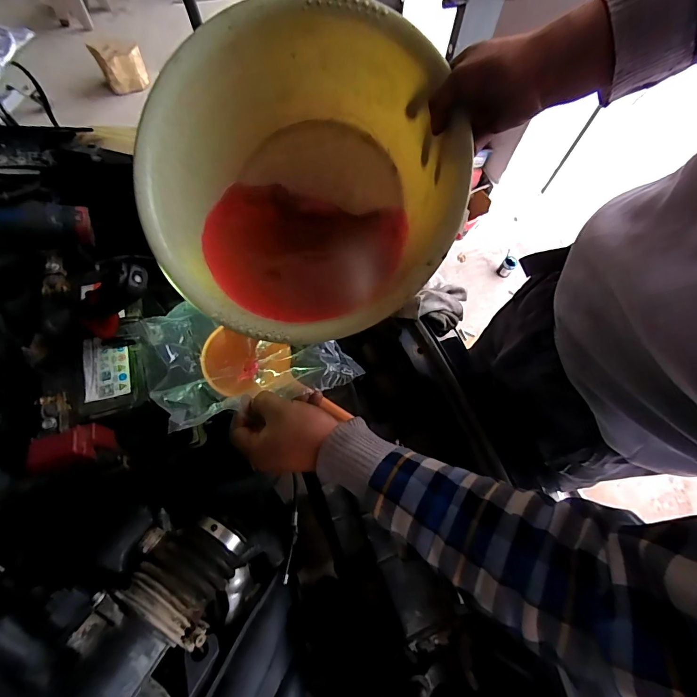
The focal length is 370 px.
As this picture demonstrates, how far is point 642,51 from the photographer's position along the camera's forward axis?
1.004 feet

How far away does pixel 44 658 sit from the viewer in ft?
1.047

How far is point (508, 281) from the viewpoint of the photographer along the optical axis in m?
1.574

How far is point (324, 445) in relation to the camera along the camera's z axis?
350 mm

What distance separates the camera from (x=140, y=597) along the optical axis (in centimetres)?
33.4

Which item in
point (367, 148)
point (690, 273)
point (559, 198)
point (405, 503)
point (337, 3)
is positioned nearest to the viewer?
point (690, 273)

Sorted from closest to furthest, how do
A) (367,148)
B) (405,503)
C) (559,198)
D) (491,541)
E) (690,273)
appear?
(690,273) → (491,541) → (405,503) → (367,148) → (559,198)

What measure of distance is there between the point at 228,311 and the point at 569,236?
171.6cm

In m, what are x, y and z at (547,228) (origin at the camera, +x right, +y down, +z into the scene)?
(0.891, -0.537, 1.662)

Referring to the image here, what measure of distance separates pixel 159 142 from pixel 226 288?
18.0 centimetres

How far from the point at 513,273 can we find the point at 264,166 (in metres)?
1.329

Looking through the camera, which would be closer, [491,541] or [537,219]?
[491,541]

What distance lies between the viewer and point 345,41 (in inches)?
16.39

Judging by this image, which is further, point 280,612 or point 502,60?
point 280,612

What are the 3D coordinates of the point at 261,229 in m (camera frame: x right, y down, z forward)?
(-0.125, -0.170, 0.529)

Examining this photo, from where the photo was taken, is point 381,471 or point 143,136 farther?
point 143,136

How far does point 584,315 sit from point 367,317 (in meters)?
0.216

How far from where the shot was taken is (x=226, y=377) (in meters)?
0.464

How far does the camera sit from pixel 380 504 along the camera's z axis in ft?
1.039

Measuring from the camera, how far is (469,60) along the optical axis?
0.343 metres

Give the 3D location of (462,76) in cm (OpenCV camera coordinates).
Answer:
(10.7, -25.5, 34.9)

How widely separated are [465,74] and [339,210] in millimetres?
229

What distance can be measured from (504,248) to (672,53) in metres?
1.434
